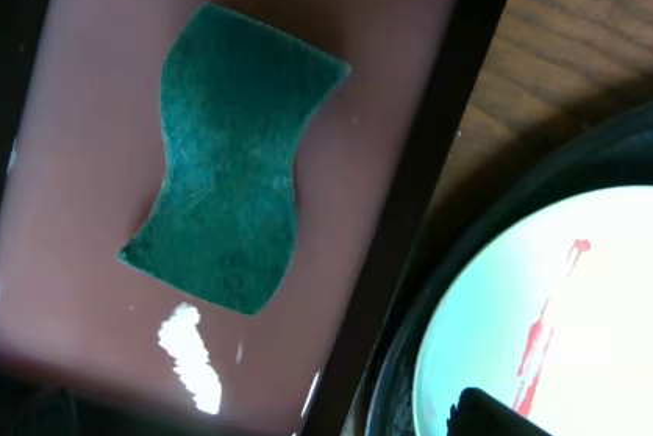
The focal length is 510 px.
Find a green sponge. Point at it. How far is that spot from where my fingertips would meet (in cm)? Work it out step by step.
Where the fingertips would meet: pixel (260, 413), depth ≈ 9.5 cm
Green sponge: pixel (249, 78), depth ≈ 20.0 cm
Forward = object depth - fingertip depth = 20.0 - 9.5 = 10.5 cm
Right of the fingertips ≈ -0.5 cm
Down from the fingertips ≈ -9.5 cm
Distance = √(forward² + right² + down²) = √(10.5² + (-0.5)² + (-9.5)²) = 14.2 cm
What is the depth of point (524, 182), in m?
0.223
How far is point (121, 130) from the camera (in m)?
0.232
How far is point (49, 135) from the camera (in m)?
0.232
